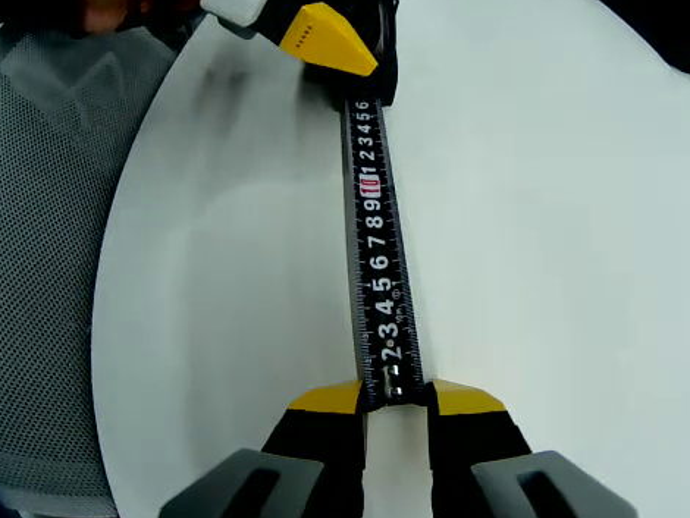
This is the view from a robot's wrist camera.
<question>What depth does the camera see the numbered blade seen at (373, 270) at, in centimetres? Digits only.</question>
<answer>13.0</answer>
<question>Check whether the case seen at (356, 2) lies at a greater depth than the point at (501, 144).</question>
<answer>no</answer>
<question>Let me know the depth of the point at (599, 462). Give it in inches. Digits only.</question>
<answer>3.6</answer>
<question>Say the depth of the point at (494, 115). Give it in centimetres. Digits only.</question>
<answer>16.6</answer>
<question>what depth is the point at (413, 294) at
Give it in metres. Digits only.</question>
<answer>0.140</answer>
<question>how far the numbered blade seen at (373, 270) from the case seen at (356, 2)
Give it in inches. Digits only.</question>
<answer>5.4</answer>
